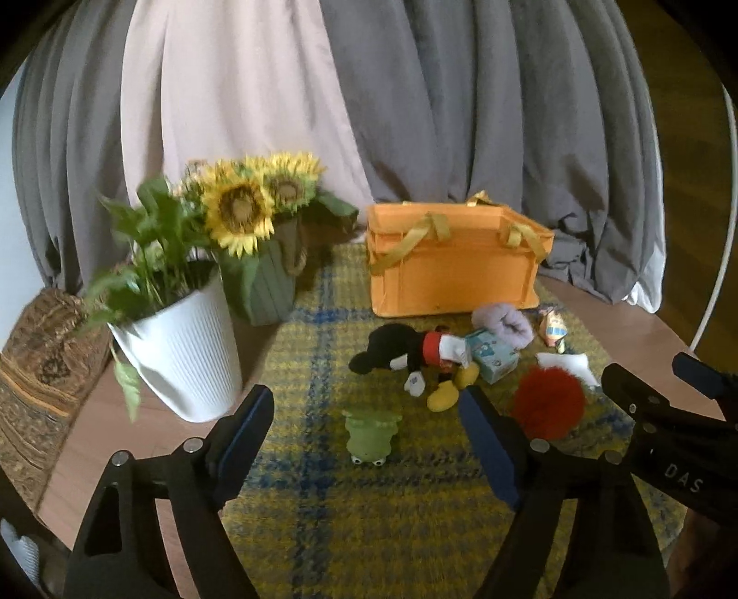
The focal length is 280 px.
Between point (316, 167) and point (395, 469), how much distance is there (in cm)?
43.1

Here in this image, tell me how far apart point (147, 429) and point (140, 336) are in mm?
165

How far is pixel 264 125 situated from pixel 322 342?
1.348ft

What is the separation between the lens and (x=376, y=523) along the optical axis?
0.610 feet

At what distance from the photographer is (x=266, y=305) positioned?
1.410 ft

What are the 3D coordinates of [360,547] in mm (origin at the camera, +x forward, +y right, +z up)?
(167, -4, -185)

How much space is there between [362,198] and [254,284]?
29.4cm

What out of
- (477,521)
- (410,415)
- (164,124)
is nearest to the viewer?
(477,521)

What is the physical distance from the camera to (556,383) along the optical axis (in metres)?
0.233

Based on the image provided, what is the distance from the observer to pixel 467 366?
285 mm

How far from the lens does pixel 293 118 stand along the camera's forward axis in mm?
407

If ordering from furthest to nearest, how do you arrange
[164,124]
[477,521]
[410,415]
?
[164,124]
[410,415]
[477,521]

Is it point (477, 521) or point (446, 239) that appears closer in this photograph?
point (477, 521)

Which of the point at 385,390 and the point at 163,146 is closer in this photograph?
the point at 385,390

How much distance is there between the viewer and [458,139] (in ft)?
1.469

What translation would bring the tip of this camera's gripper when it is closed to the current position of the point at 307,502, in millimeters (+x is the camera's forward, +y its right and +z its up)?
(72, -50, -130)

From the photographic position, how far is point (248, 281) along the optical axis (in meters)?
0.302

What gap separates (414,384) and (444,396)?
0.120 ft

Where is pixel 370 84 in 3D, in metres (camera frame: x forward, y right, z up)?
(0.386, 0.009, 0.410)

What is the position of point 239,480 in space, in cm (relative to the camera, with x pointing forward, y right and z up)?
(7.2, -4.0, -5.3)

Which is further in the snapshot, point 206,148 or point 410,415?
point 206,148

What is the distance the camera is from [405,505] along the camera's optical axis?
199mm

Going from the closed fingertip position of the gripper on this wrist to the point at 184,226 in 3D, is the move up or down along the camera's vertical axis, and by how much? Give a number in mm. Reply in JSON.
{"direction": "up", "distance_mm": 110}

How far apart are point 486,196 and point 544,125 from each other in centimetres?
22.2

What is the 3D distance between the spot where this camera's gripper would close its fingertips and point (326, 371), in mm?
226

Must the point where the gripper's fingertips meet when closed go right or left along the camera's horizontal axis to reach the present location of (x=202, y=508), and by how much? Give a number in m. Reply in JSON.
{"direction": "left", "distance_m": 0.039}

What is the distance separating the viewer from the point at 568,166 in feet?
1.366
